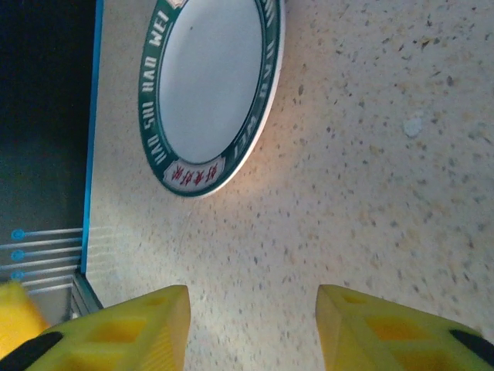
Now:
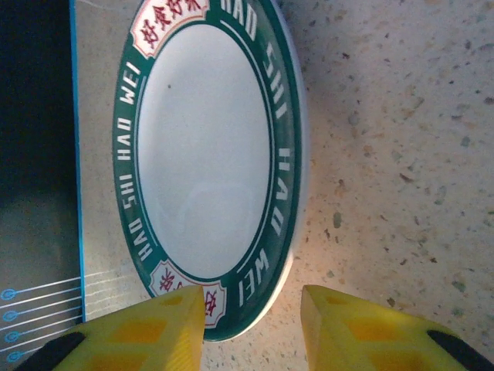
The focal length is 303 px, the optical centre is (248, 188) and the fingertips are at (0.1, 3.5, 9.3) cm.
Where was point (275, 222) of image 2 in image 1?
[262, 92]
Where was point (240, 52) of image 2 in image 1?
out of view
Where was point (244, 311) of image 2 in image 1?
[237, 159]
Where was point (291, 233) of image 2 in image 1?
[270, 87]
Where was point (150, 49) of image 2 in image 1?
[178, 1]
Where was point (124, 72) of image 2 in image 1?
[156, 19]
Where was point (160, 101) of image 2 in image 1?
[182, 41]
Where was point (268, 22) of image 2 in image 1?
out of view
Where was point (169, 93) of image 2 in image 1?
[190, 34]
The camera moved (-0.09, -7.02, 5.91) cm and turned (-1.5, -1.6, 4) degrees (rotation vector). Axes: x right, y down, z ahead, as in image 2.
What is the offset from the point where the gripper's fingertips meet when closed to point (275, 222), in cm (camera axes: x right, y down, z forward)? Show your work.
Same point in image 1: (262, 92)
Lens distortion: small
Without the rotation = (262, 92) rotated by (1.5, 1.6, -4) degrees = (264, 82)
Shift in y = 82 - 222 = -140 px
Pixels from centre = 82 - 188 = -106 px
Depth = (focal length · move down - pixels from centre · move ahead) / shift = (303 · (-7.02) - (-106) · 5.91) / (-140) = (-2127.06 - (-626.46)) / (-140) = -1500.6 / (-140) = 10.7 cm
Right of the camera = (x - centre x) · depth / focal length = (275 - 248) · 10.7 / 303 = 1.0 cm
Down from the camera = (y - centre y) · depth / focal length = (222 - 188) · 10.7 / 303 = 1.2 cm
From the fingertips = (right, down, depth) - fingertips = (1.0, 1.2, 10.7) - (0.1, 3.5, 9.3) = (0.9, -2.3, 1.4) cm
Between the fingers? no
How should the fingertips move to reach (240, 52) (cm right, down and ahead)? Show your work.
Same point in image 1: out of view, so can't triangulate
Depth by eye ≈ 12.4 cm
Right of the camera = (x - centre x) · depth / focal length = (240 - 248) · 12.4 / 303 = -0.3 cm
Down from the camera = (y - centre y) · depth / focal length = (52 - 188) · 12.4 / 303 = -5.6 cm
From the fingertips = (right, down, depth) - fingertips = (-0.3, -5.6, 12.4) - (0.1, 3.5, 9.3) = (-0.4, -9.1, 3.1) cm
Between the fingers? no
